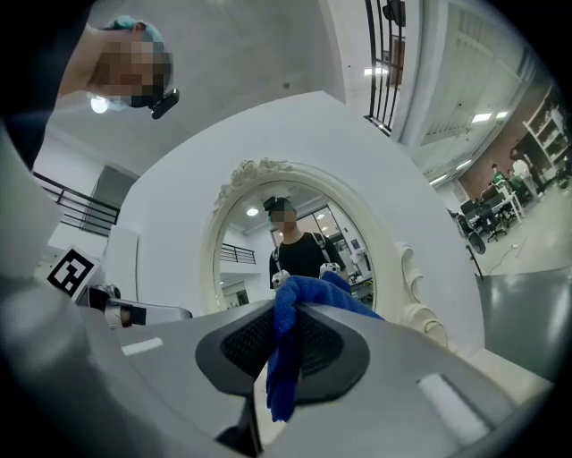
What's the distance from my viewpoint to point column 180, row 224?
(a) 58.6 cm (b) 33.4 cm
a
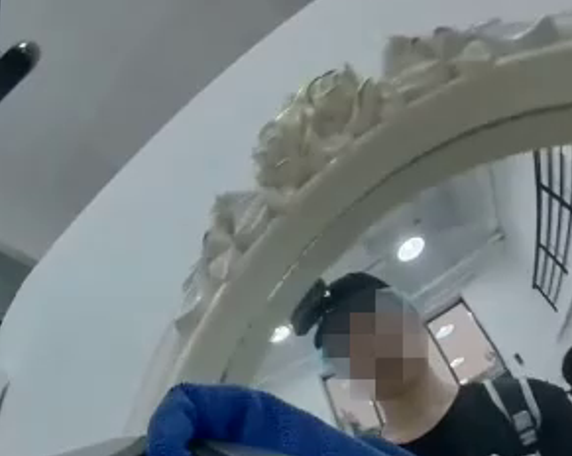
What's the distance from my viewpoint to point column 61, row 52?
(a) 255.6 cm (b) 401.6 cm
a
